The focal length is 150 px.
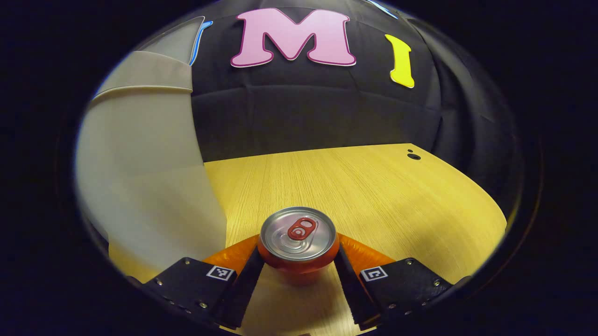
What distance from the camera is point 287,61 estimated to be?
0.301 metres

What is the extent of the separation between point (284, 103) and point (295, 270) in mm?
427

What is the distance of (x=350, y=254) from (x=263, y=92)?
435 millimetres

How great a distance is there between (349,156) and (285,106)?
26.2 centimetres

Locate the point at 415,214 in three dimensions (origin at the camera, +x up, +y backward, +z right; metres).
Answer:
(-0.098, -0.214, 0.228)

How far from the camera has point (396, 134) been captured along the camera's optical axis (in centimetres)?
50.8

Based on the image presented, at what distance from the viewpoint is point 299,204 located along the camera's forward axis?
276 mm

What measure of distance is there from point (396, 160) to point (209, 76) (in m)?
0.646

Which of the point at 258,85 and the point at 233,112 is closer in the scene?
the point at 258,85

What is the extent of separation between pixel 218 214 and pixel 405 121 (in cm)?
69.7

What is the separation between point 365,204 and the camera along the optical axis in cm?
26.1

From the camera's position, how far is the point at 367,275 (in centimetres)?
5.9

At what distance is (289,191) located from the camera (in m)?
0.314

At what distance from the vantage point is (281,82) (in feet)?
1.124

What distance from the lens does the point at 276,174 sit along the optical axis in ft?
1.243

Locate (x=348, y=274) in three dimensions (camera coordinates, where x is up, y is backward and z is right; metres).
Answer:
(-0.079, -0.072, 0.033)

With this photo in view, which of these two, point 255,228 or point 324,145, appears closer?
point 255,228

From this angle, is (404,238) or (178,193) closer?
(178,193)

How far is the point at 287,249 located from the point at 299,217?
0.031 metres

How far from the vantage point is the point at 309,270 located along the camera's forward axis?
89mm

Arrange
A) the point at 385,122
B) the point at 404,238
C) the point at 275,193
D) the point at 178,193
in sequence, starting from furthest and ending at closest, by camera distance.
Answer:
the point at 385,122
the point at 275,193
the point at 404,238
the point at 178,193

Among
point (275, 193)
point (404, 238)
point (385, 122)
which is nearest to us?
point (404, 238)

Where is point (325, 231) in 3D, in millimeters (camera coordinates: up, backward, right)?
(-54, -107, 21)
